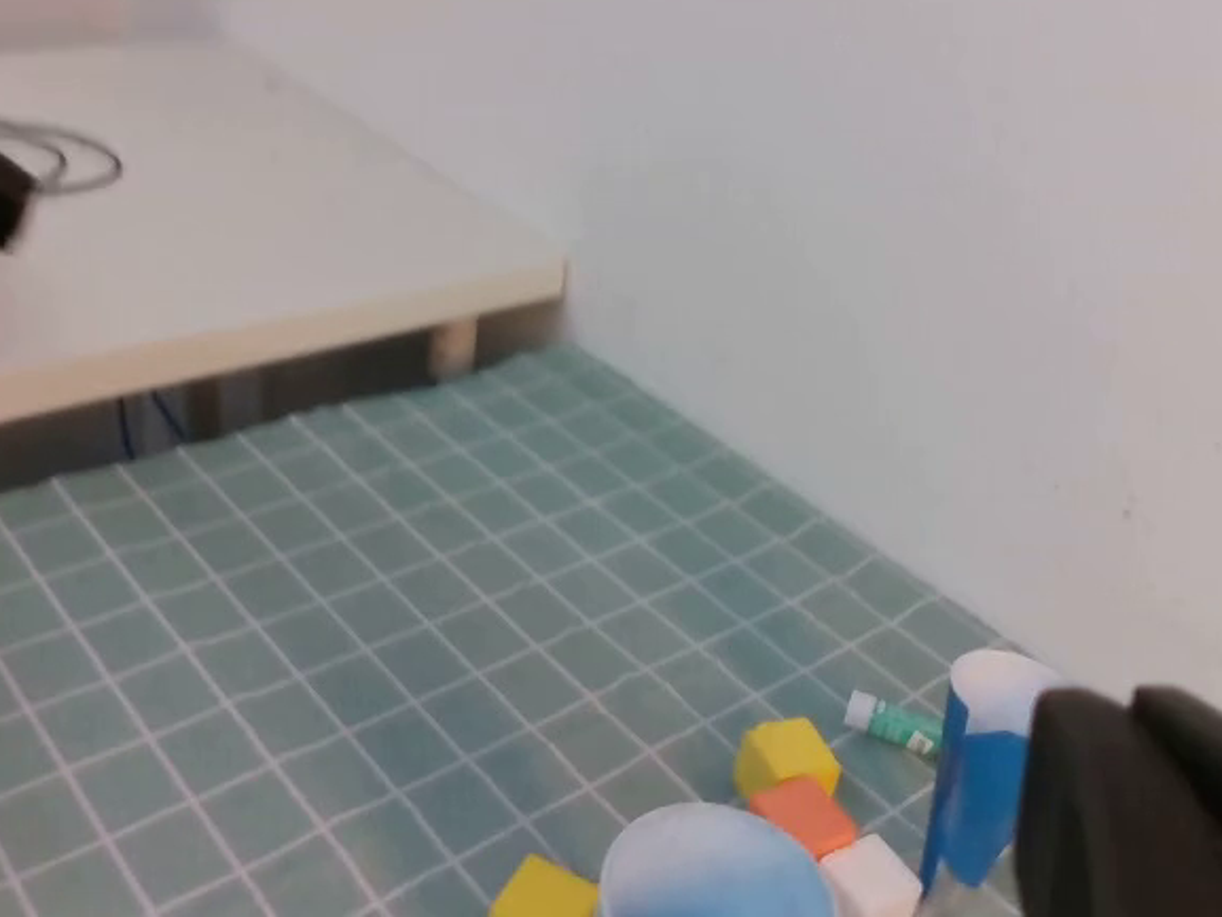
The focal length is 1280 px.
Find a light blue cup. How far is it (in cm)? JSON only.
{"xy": [691, 858], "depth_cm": 43.2}
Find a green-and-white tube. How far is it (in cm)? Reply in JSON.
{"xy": [871, 714], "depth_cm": 63.7}
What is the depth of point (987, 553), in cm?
72.3
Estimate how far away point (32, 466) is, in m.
0.793
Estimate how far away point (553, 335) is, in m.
0.978
